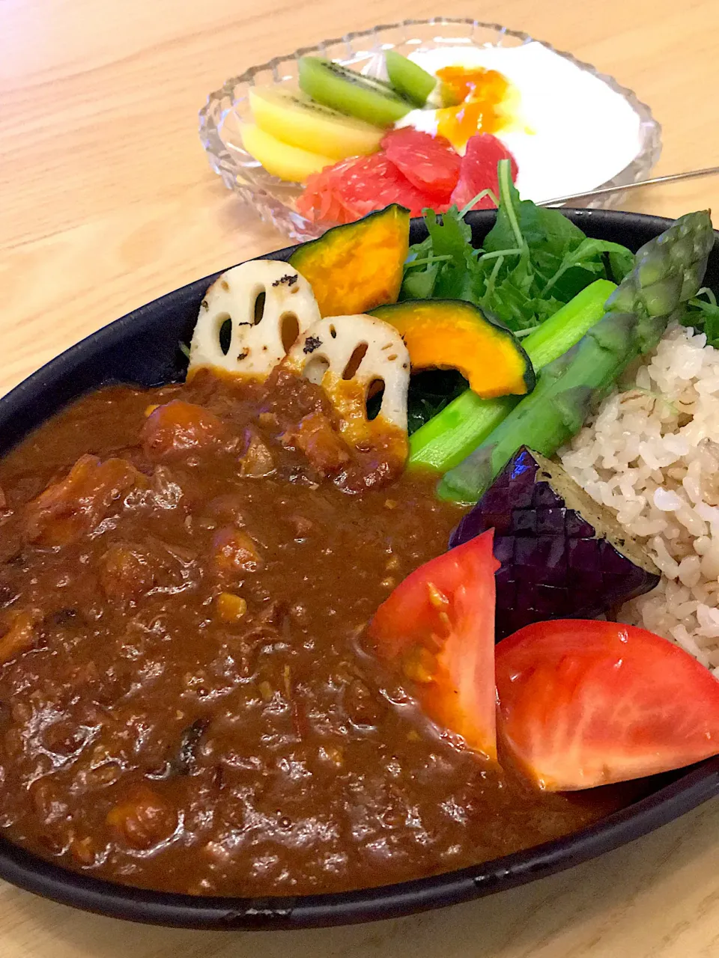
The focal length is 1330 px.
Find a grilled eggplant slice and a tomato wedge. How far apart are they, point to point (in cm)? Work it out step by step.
Grilled eggplant slice: pixel (553, 546), depth: about 32.5 cm
Tomato wedge: pixel (447, 640), depth: about 31.5 cm
Gap across the image: about 3.4 cm
Depth gap = 32.5 - 31.5 = 1.0 cm
Distance = sqrt(gap across the image^2 + depth gap^2) = sqrt(3.4^2 + 1.0^2) = 3.5 cm
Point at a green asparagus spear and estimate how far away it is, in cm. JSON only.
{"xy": [491, 412], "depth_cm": 38.6}
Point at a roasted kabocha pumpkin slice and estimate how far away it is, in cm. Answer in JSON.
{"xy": [462, 344], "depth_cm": 38.7}
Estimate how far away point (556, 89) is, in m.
0.550
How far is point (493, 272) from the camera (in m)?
0.410
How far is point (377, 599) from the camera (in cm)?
33.2
